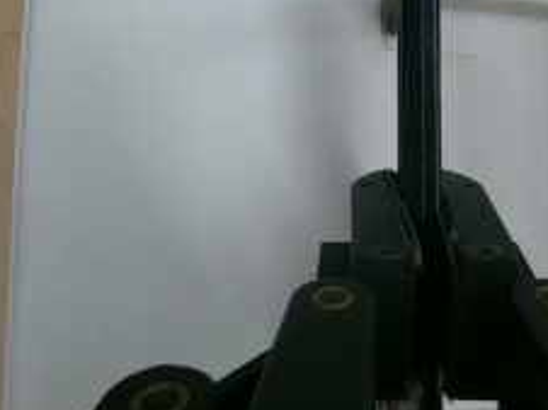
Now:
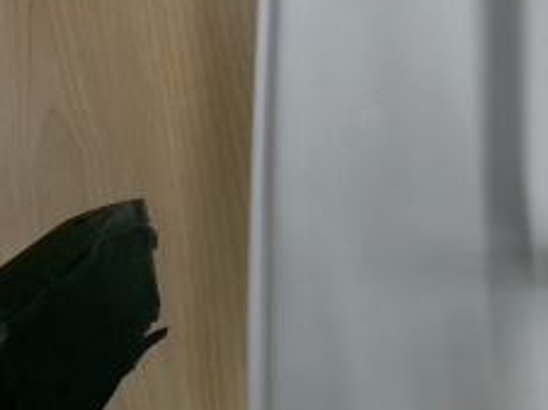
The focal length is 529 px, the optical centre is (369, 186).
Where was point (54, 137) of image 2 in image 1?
out of view
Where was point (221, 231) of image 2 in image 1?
out of view
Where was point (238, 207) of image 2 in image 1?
out of view
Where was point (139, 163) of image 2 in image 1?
out of view
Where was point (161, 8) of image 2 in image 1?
out of view
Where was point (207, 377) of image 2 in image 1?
out of view
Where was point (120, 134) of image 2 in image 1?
out of view
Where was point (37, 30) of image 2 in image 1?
out of view
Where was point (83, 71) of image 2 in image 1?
out of view
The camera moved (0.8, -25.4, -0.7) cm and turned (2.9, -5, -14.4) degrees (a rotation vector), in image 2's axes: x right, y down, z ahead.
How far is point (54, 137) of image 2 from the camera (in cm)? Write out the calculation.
Match in image 1: out of view, so can't triangulate
Estimated depth ≈ 25.4 cm
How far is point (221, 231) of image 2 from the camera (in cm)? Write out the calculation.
Match in image 1: out of view, so can't triangulate
Estimated depth ≈ 26.5 cm
